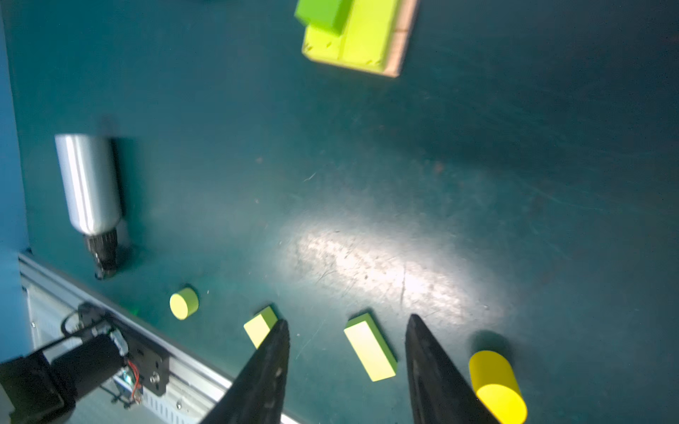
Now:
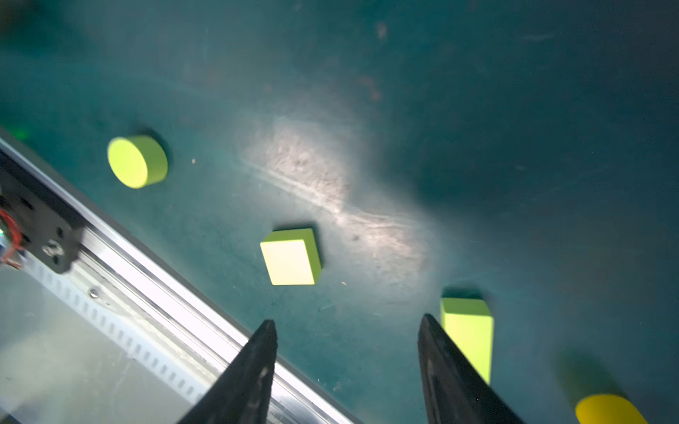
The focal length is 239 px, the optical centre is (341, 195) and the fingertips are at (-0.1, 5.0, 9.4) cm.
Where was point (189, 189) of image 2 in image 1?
[210, 309]
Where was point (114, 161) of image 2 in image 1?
[173, 308]
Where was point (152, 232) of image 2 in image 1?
[199, 345]
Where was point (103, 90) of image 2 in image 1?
[165, 273]
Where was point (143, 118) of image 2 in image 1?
[183, 279]
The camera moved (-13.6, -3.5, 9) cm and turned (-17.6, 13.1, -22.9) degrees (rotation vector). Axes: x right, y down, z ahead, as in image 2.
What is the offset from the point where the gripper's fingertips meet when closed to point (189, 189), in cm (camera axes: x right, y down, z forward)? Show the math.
Match in image 1: (210, 309)
Lens distortion: small
Without the rotation = (210, 309) rotated by (17.6, -13.1, 22.9) degrees = (115, 166)
Disparity in x = 115 - 189 = -74 px
Pixels from centre = 115 - 341 = -226 px
Depth = (focal length · move right - pixels from centre · move ahead) / disparity = (239 · (-13.6) - (-226) · 9) / (-74) = (-3250.4 - (-2034)) / (-74) = -1216.4 / (-74) = 16.4 cm
Right of the camera = (x - centre x) · depth / focal length = (189 - 341) · 16.4 / 239 = -10.4 cm
Down from the camera = (y - centre y) · depth / focal length = (189 - 195) · 16.4 / 239 = -0.4 cm
Offset = (right, down, depth) - fingertips = (-10.4, -0.4, 16.4) - (-0.1, 5.0, 9.4) = (-10.3, -5.4, 7.0) cm
If I closed now, would that point be between the fingertips? no
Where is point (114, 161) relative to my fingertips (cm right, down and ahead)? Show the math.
Match in image 1: (173, 308)
Lens distortion: small
Without the rotation = (173, 308) rotated by (17.6, -13.1, 22.9) degrees = (65, 149)
Disparity in x = 65 - 114 = -49 px
Pixels from centre = 65 - 341 = -276 px
Depth = (focal length · move right - pixels from centre · move ahead) / disparity = (239 · (-13.6) - (-276) · 9) / (-49) = (-3250.4 - (-2484)) / (-49) = -766.4 / (-49) = 15.6 cm
Right of the camera ≈ -14.9 cm
Down from the camera ≈ -2.1 cm
Offset = (right, down, depth) - fingertips = (-14.9, -2.1, 15.6) - (-0.1, 5.0, 9.4) = (-14.8, -7.1, 6.2) cm
If I closed now, would that point be between the fingertips? no
